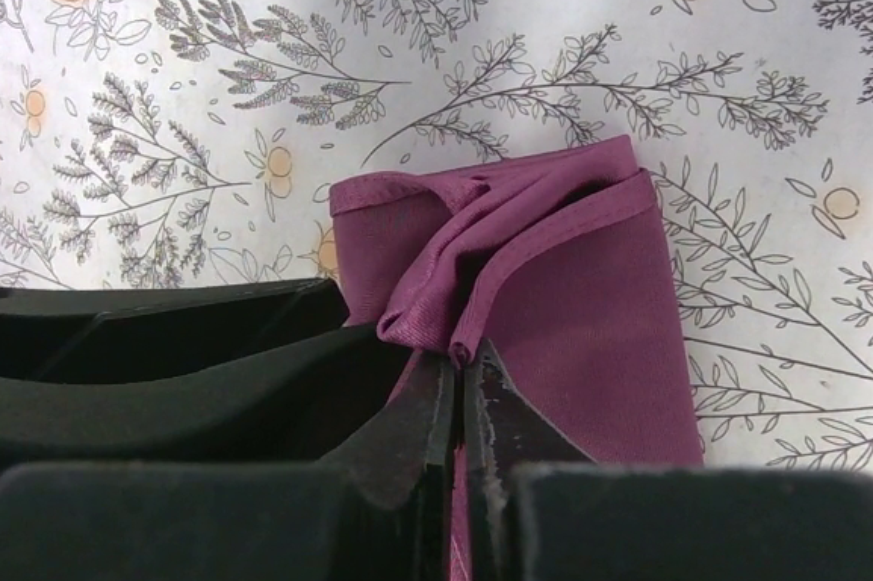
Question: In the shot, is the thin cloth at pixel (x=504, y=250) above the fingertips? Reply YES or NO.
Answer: YES

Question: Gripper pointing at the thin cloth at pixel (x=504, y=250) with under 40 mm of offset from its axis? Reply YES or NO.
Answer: YES

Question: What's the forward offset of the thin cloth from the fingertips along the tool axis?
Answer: 11 mm

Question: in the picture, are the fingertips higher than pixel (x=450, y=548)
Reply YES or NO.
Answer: YES

